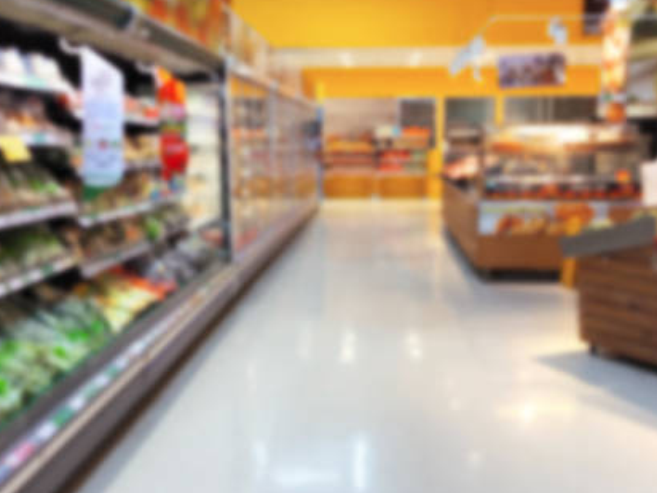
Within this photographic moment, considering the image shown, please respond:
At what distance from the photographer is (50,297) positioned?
11.7 feet

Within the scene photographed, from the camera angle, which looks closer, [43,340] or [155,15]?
[43,340]

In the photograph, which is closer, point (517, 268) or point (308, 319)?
point (308, 319)

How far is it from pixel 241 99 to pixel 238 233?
1.26 m

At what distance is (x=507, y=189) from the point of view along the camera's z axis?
277 inches

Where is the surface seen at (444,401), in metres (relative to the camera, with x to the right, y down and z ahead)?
(0.64, 0.85, 3.81)

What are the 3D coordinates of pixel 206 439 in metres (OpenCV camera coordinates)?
(-0.58, 0.92, 3.35)

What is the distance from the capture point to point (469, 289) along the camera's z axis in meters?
6.75

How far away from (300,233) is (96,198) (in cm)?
757

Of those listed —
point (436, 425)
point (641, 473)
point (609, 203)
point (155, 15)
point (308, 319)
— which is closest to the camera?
point (641, 473)

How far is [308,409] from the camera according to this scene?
3.72 meters

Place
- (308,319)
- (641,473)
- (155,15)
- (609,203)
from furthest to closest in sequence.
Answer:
(609,203), (308,319), (155,15), (641,473)

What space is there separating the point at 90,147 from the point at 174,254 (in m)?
2.06

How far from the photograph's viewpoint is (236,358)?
4.65m

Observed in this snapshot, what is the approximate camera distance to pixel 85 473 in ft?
9.82

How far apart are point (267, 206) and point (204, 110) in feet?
8.54

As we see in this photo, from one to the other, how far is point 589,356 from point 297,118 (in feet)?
26.6

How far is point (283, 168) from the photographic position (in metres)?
10.0

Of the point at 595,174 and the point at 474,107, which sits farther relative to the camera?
the point at 474,107

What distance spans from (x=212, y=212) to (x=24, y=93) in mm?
2626

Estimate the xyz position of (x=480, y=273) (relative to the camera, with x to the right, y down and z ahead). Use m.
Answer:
(1.64, 0.29, 7.43)

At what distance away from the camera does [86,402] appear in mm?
2903

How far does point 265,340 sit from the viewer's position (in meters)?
5.06
